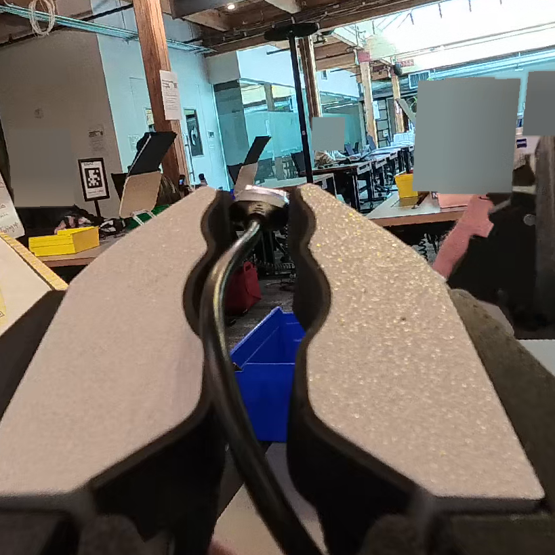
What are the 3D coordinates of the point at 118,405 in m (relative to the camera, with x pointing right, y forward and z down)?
(-0.021, 0.074, 0.017)

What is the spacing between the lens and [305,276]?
10.1 cm

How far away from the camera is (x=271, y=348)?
2.548ft

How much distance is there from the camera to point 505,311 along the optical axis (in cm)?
29.1

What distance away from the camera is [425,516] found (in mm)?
64

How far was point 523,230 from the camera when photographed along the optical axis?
10.52 inches

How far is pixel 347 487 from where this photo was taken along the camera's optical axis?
7.1 centimetres

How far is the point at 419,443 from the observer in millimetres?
71

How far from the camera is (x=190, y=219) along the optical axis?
0.11 metres

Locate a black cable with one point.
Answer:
[219, 326]
